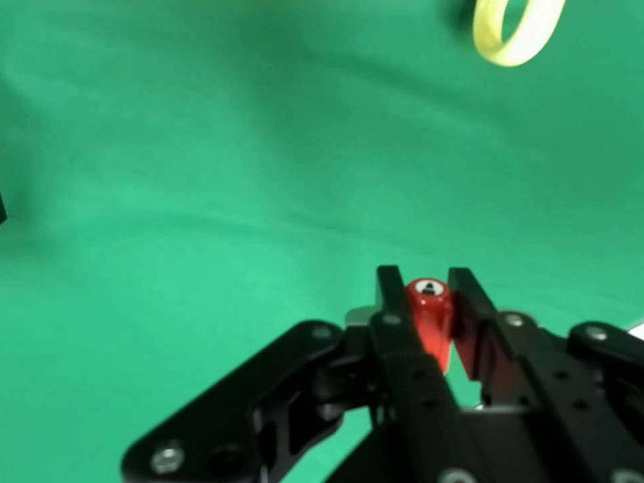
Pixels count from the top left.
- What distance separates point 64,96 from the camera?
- 0.259 metres.
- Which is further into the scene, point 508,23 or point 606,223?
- Point 606,223.
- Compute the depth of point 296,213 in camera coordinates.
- 0.306 metres.
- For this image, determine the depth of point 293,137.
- 0.286 metres.
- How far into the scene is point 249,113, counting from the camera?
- 0.277 metres.
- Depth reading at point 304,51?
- 0.268 metres.
